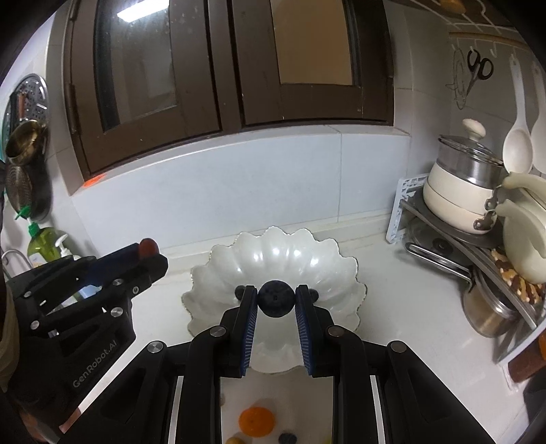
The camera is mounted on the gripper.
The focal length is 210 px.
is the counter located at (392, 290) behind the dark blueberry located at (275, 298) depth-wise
Yes
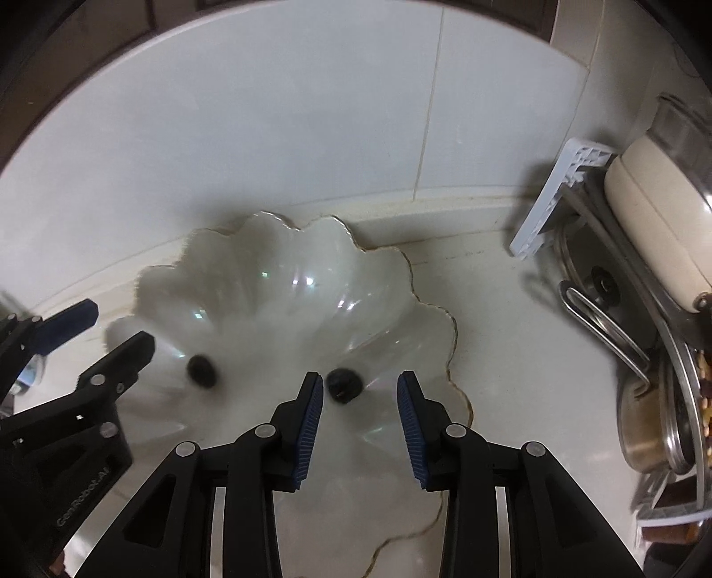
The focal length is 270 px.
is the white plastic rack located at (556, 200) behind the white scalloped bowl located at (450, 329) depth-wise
Yes
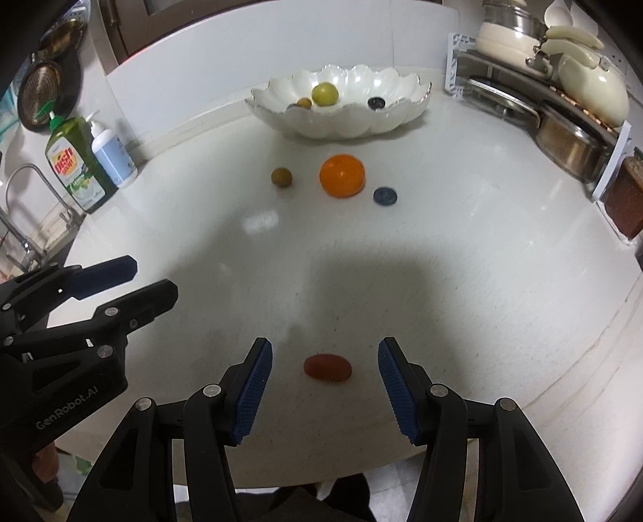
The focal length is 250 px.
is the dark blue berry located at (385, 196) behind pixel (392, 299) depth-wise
Yes
